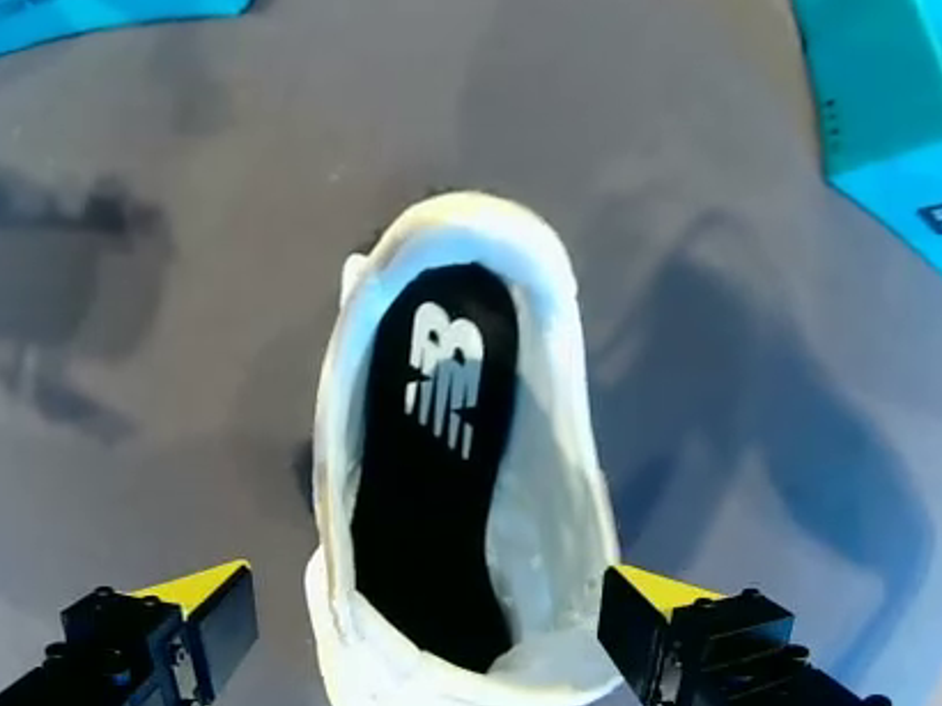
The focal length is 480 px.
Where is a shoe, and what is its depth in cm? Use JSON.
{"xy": [467, 525], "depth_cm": 19.8}
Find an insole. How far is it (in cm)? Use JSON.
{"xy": [439, 382], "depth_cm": 19.1}
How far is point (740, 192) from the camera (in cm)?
23.7
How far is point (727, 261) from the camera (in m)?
0.240
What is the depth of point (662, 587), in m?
0.090
